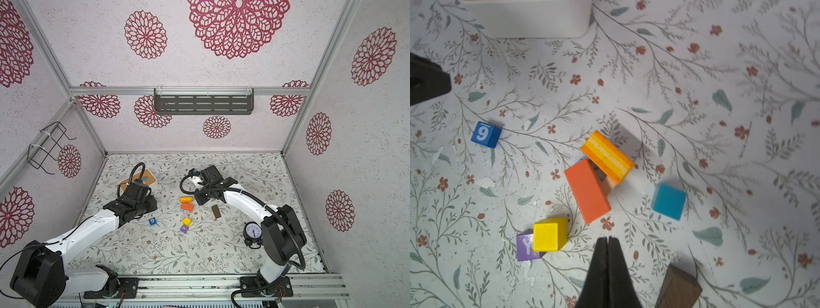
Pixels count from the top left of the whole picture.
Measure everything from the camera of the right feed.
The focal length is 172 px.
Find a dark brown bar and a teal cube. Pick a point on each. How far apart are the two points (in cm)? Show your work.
Dark brown bar: at (678, 286), depth: about 17.8 cm
Teal cube: at (669, 201), depth: about 18.6 cm
Gap in the image plane: about 8.1 cm
Depth gap = 18.6 - 17.8 = 0.8 cm
Total distance = sqrt(gap in the image plane^2 + depth gap^2) = sqrt(8.1^2 + 0.8^2) = 8.1 cm
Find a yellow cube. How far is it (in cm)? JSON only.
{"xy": [549, 234], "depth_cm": 19.6}
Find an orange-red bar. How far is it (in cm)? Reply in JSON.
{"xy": [587, 190], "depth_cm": 18.5}
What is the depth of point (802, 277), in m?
0.183
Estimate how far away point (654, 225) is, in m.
0.211
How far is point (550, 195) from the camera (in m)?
0.235
